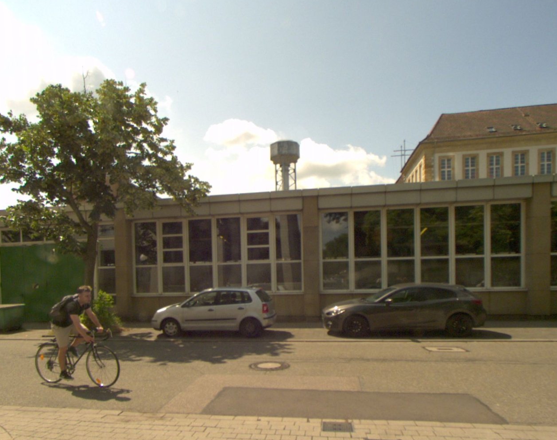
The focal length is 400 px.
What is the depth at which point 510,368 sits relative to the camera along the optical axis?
27.1 feet

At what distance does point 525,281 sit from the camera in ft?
47.3

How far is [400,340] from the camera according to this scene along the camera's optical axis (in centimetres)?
1086

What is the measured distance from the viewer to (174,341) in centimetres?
1149

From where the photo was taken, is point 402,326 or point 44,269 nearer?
point 402,326

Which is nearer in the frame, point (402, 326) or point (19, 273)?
point (402, 326)

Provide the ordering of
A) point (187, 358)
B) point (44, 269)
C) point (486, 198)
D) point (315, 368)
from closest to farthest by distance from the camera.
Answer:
point (315, 368)
point (187, 358)
point (486, 198)
point (44, 269)

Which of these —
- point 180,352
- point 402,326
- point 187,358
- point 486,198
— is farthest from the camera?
point 486,198

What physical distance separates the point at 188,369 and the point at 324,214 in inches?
346

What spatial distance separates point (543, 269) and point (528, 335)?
9.00ft

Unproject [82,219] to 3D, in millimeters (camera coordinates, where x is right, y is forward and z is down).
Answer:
(-6630, 13379, -3)

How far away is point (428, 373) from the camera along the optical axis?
25.4 ft

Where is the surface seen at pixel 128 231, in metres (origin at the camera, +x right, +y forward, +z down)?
(-6.13, 16.20, 0.47)

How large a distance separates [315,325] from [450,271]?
17.1 ft

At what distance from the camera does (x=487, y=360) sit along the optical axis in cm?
917

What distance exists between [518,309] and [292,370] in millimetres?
10091

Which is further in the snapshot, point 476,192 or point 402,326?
point 476,192

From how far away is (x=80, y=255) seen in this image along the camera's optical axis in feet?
42.4

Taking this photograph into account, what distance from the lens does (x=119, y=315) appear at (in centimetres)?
1560

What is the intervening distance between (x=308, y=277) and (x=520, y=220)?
311 inches

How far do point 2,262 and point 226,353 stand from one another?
13.3 m

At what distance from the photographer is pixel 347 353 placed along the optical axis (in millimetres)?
10219

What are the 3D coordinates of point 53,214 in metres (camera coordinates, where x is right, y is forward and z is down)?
(-8.14, 14.32, -0.18)
